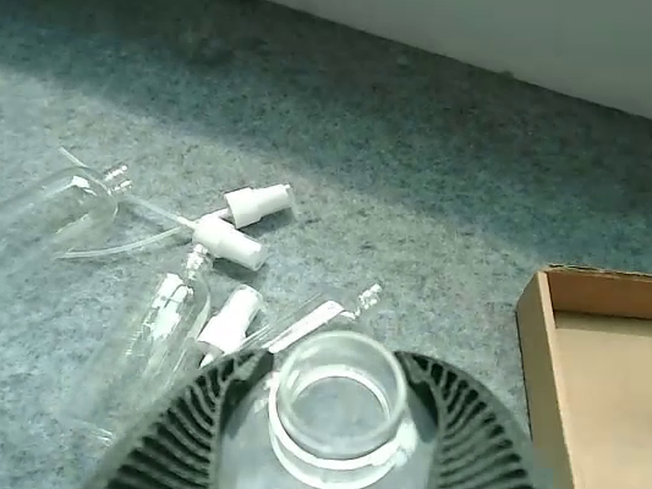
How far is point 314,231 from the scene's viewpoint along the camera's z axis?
1.190ft

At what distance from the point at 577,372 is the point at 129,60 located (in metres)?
0.39

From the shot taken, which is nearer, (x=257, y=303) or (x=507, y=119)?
(x=257, y=303)

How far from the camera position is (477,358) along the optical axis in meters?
0.32

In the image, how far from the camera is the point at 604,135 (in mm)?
431

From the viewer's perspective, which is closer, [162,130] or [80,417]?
[80,417]

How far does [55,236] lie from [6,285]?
0.04 m

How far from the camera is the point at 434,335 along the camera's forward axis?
0.33m

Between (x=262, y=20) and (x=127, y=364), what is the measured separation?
31.7 centimetres

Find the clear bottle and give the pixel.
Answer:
(338, 402)

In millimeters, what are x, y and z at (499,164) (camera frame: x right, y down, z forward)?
(130, -60, 407)

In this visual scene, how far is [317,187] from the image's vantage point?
384mm

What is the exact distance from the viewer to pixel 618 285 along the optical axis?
31.3 cm

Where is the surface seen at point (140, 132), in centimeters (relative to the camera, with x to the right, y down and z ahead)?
(-13.1, -7.9, 40.0)

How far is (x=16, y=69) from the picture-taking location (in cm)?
42.9

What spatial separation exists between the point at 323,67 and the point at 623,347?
0.30 metres

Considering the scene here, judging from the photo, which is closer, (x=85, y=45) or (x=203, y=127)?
(x=203, y=127)

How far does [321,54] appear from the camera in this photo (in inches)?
18.21

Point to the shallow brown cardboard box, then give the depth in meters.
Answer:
(533, 351), 0.302 meters
